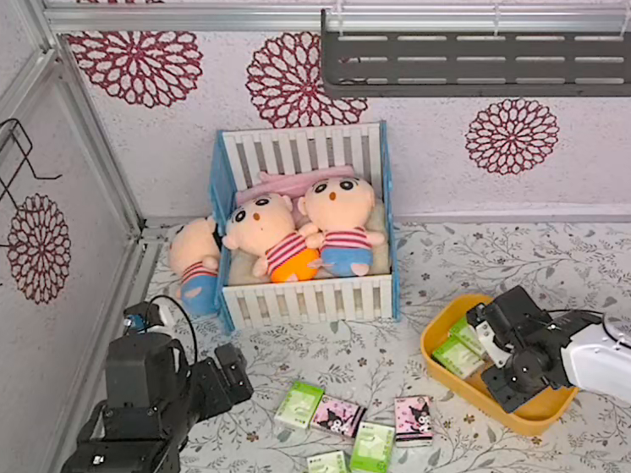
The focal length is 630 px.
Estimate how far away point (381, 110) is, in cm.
110.3
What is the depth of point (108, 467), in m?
0.528
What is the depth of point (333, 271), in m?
1.045
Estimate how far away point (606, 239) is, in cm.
121.8
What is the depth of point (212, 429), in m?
0.964
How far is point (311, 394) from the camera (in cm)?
96.3
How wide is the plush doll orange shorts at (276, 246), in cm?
11.0
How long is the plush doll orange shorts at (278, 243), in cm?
17.0
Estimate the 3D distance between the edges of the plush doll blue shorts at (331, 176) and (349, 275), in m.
0.167
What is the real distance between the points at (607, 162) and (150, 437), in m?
0.954
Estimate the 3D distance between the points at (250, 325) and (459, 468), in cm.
42.4
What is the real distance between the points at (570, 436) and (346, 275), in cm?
43.2
